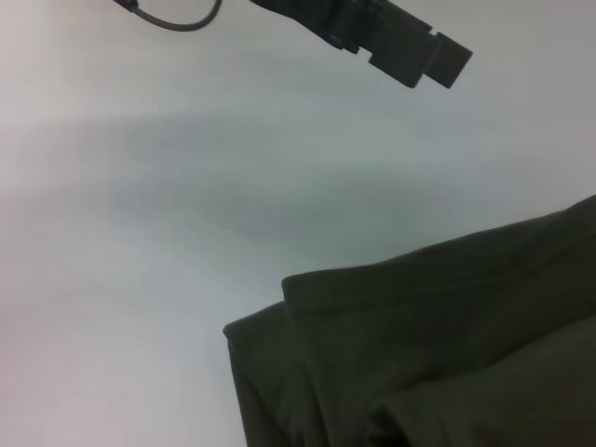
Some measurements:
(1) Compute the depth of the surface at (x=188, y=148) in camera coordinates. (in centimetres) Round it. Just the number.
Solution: 39
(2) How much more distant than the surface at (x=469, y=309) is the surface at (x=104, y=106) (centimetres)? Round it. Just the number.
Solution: 15
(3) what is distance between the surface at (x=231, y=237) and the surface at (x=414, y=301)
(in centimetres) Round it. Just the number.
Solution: 12
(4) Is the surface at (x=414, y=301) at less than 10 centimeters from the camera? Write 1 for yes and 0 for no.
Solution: 0
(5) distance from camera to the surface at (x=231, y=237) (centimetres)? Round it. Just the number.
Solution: 33
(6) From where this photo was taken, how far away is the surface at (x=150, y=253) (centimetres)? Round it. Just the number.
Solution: 32
